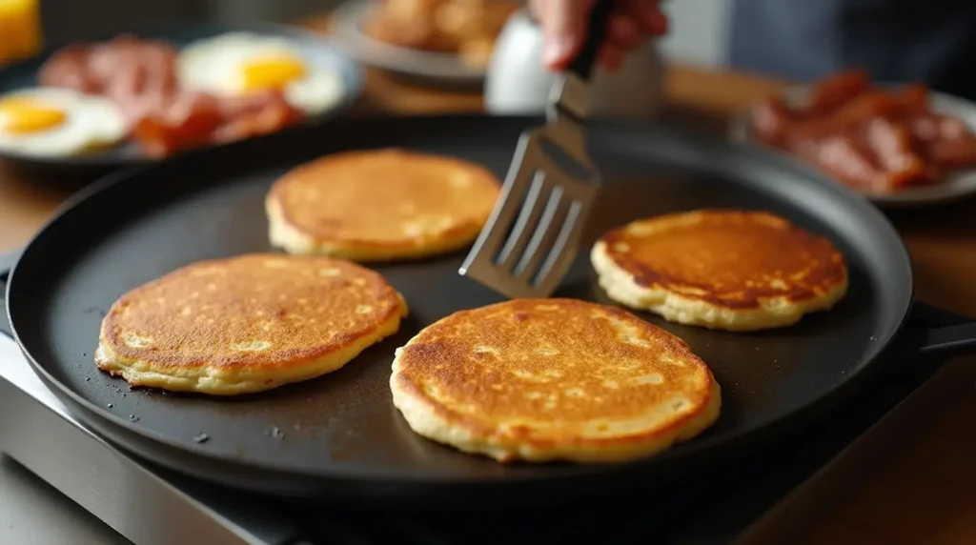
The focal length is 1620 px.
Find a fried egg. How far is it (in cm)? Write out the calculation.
Pixel: (258, 70)
Edges: (180, 55), (340, 87)
Span in pixels = sqrt((340 - 180)^2 + (87 - 55)^2) = 163 px
Real span ≈ 9.4 cm
Distance = focal length * real span / span in pixels = 1620 * 9.4 / 163 = 93.4 cm
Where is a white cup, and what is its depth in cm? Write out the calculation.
Pixel: (534, 79)
Edges: (489, 68), (662, 89)
Span in pixels = sqrt((662 - 489)^2 + (89 - 68)^2) = 174 px
Real span ≈ 9.0 cm
Distance = focal length * real span / span in pixels = 1620 * 9.0 / 174 = 83.8 cm
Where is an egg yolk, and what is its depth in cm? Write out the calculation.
Pixel: (272, 73)
Edges: (242, 78), (305, 68)
Span in pixels = sqrt((305 - 242)^2 + (78 - 68)^2) = 64 px
Real span ≈ 3.6 cm
Distance = focal length * real span / span in pixels = 1620 * 3.6 / 64 = 91.1 cm
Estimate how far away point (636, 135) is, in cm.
79.0
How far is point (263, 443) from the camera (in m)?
0.582
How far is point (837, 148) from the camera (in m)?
0.796
